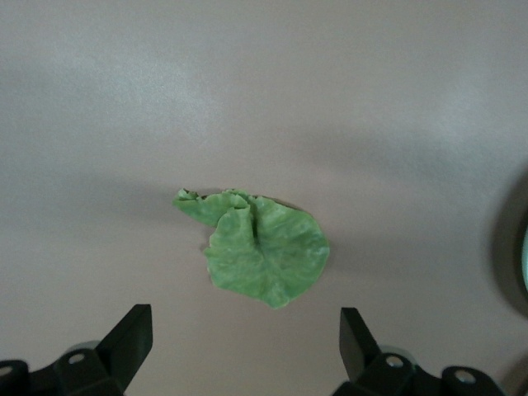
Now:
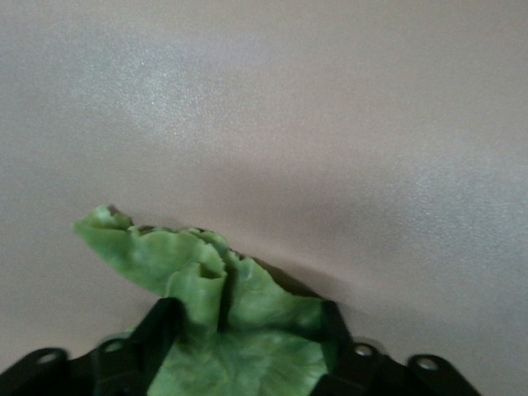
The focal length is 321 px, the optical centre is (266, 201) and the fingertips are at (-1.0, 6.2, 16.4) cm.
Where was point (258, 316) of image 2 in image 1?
[272, 225]
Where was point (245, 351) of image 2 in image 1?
[270, 245]
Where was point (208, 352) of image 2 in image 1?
[251, 247]
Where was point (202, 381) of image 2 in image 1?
[250, 263]
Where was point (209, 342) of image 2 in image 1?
[250, 241]
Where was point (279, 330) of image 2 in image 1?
[286, 230]
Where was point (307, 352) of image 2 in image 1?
[303, 240]
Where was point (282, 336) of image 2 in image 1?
[288, 233]
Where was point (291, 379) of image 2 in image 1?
[297, 255]
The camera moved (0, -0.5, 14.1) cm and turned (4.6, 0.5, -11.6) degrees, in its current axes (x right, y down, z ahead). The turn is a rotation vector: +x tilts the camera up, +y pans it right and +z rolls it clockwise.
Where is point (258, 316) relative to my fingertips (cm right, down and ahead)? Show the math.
In image 1: (272, 225)
Lens distortion: small
Corrected for the turn = (272, 225) rotated by (-4.6, -0.5, 11.6) degrees = (262, 251)
Shift in y = 251 − 316 = -65 px
Pixels from centre = 251 − 201 = 50 px
Depth = (focal length × move down − pixels from centre × move ahead) ÷ shift = (321 × (-0.5) − 50 × 14.1) ÷ (-65) = (-160.5 − 705) ÷ (-65) = -865.5 ÷ (-65) = 13.3 cm
Right of the camera = (x − centre x) × depth ÷ focal length = (258 − 266) × 13.3 ÷ 321 = -0.3 cm
Down from the camera = (y − centre y) × depth ÷ focal length = (316 − 201) × 13.3 ÷ 321 = 4.8 cm
Offset = (right, down, depth) − fingertips = (-0.3, 4.8, 13.3) − (-1.0, 6.2, 16.4) = (0.7, -1.4, -3.1) cm
Between the fingers? maybe
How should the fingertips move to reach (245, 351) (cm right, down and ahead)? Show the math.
In image 1: (270, 245)
Lens distortion: small
Corrected for the turn = (270, 245) rotated by (-4.6, -0.5, 11.6) degrees = (256, 271)
Shift in y = 271 − 351 = -80 px
Pixels from centre = 271 − 201 = 70 px
Depth = (focal length × move down − pixels from centre × move ahead) ÷ shift = (321 × (-0.5) − 70 × 14.1) ÷ (-80) = (-160.5 − 987) ÷ (-80) = -1147.5 ÷ (-80) = 14.3 cm
Right of the camera = (x − centre x) × depth ÷ focal length = (245 − 266) × 14.3 ÷ 321 = -0.9 cm
Down from the camera = (y − centre y) × depth ÷ focal length = (351 − 201) × 14.3 ÷ 321 = 6.7 cm
Offset = (right, down, depth) − fingertips = (-0.9, 6.7, 14.3) − (-1.0, 6.2, 16.4) = (0.1, 0.5, -2.1) cm
Between the fingers? yes
